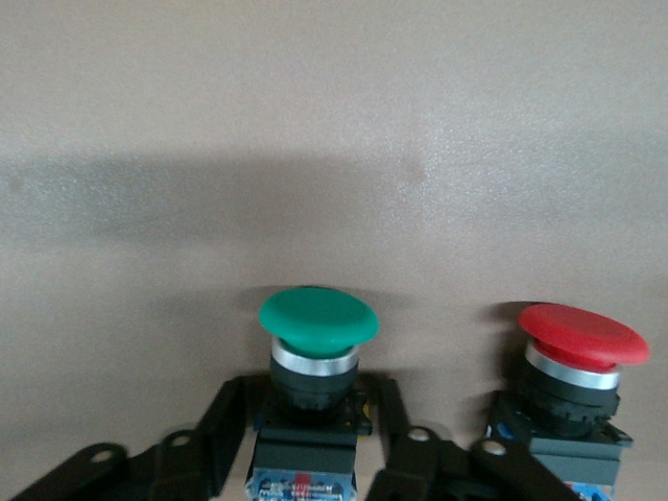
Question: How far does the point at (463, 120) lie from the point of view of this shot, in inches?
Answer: Roughly 5.6 in from the viewpoint.

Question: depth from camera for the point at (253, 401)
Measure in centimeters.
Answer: About 15.6 cm.

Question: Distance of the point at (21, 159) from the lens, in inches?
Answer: 5.4 in or so.

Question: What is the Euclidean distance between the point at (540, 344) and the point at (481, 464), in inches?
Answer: Estimated: 2.1 in.

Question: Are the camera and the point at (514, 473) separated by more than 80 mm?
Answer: yes

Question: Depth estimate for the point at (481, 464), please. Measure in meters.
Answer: 0.101 m.

